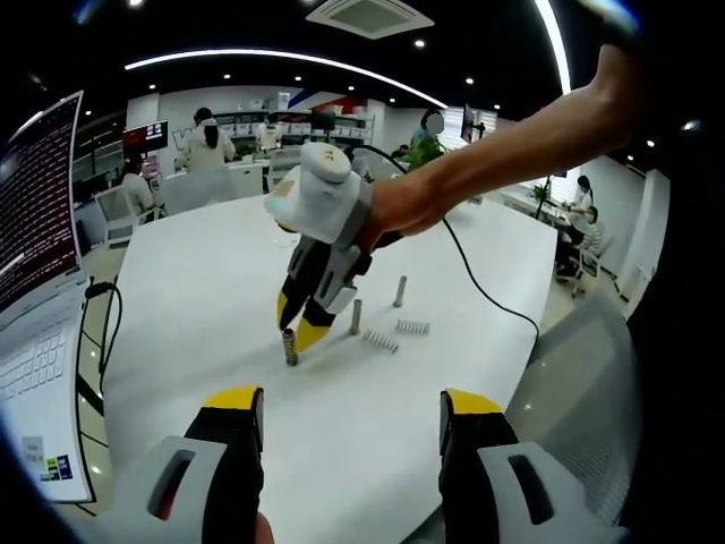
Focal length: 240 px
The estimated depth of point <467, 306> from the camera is 43.6 centimeters.
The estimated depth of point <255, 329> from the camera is 33.8 centimeters.
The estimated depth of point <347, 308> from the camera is 40.3 centimeters.
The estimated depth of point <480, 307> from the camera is 43.5 centimeters.
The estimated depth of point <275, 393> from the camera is 25.2 centimeters.
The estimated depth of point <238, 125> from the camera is 415.0 centimeters.
